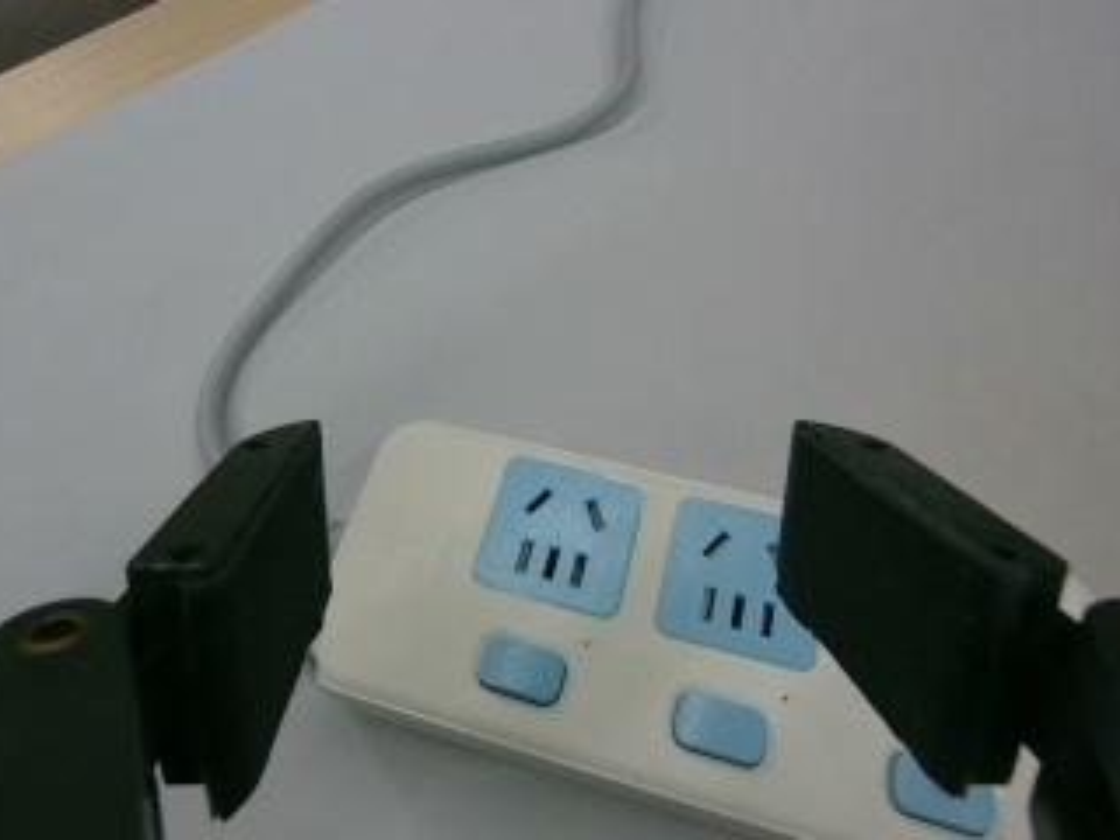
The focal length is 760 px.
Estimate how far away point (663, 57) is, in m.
0.318
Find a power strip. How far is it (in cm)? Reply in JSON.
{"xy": [561, 624], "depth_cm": 16.8}
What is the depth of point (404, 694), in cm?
16.3
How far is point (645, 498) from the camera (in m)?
0.182
